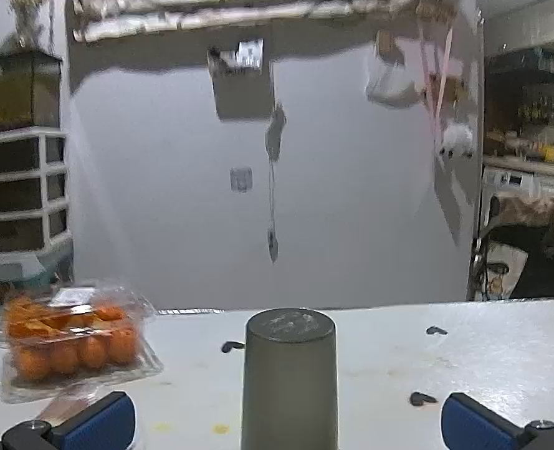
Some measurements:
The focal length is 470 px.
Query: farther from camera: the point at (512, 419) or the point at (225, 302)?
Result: point at (225, 302)
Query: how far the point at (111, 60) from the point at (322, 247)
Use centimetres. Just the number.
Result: 75.9
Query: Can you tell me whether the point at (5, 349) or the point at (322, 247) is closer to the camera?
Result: point at (5, 349)
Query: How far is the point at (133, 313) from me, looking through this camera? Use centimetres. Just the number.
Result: 49.6
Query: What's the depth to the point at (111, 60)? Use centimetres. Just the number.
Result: 112.0
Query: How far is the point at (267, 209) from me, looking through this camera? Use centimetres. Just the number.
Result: 121.8
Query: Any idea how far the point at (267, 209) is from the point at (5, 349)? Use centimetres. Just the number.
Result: 81.4
